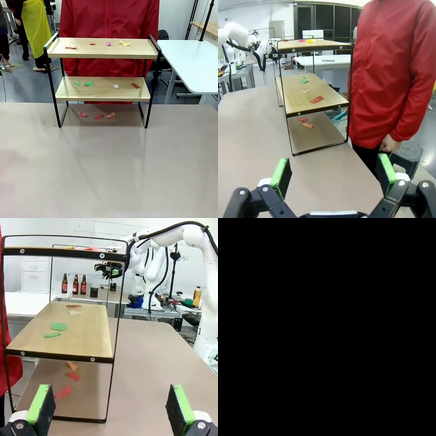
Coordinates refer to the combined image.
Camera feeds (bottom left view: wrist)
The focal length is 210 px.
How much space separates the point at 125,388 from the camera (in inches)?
22.33

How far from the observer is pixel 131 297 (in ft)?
7.593

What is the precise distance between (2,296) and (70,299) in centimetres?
179.9

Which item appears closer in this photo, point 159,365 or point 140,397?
point 140,397

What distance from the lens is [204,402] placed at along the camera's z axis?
51.9 cm

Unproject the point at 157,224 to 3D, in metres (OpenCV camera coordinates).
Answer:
(0.819, -1.734, 3.279)

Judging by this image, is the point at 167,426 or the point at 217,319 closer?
the point at 167,426

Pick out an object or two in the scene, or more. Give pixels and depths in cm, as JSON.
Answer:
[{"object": "shelf", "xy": [75, 338], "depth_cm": 44.3}]

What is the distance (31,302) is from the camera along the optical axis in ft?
4.562

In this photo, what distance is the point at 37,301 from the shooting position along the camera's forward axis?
4.698 feet

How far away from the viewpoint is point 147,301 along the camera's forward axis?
2.188 m

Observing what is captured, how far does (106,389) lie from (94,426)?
0.148 m

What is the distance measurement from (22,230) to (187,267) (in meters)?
2.748

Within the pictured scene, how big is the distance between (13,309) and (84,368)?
746 millimetres

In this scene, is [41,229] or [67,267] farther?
[41,229]

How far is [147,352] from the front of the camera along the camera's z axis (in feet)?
2.640

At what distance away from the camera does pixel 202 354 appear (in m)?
1.045

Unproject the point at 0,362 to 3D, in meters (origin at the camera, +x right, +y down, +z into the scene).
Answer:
(-0.342, 0.111, 0.606)
